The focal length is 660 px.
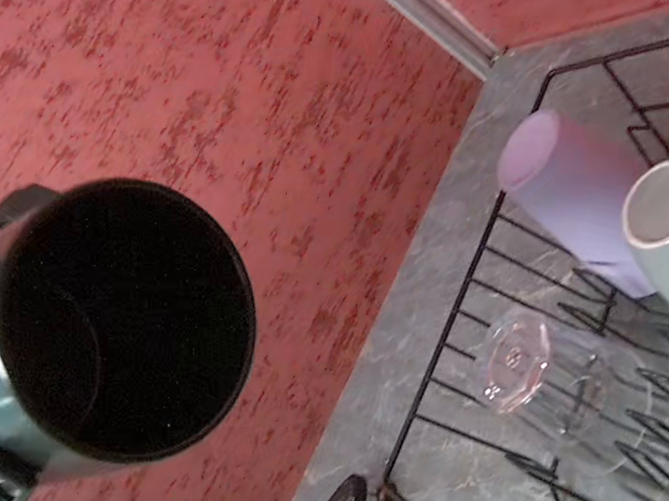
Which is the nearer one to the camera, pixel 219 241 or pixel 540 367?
pixel 219 241

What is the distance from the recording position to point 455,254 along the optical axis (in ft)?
2.456

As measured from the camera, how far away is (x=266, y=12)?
82.5cm

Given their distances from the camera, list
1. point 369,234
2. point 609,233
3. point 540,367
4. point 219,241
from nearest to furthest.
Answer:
point 219,241 < point 540,367 < point 609,233 < point 369,234

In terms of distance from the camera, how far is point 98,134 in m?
0.775

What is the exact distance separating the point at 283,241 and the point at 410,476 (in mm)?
331

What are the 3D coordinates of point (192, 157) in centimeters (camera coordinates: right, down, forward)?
(-15.9, -10.5, 81.3)

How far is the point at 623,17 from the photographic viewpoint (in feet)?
2.279

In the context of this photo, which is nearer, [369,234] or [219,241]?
[219,241]

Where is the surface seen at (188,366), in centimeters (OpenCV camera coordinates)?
(-4.8, 3.6, 24.7)

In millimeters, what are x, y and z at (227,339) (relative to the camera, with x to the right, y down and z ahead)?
(-34, 27, 240)

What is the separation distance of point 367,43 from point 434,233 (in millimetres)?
260

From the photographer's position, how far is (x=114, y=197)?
21.3cm

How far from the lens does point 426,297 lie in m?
0.763

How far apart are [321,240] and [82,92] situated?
1.041 ft

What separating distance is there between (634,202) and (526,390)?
0.123 metres

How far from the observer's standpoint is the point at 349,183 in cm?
88.5

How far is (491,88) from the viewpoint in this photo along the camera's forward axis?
84.6cm

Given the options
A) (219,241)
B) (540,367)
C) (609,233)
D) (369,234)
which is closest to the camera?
(219,241)

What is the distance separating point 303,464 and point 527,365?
0.555 m

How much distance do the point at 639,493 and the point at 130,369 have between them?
1.111 feet

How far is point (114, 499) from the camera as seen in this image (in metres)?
0.824
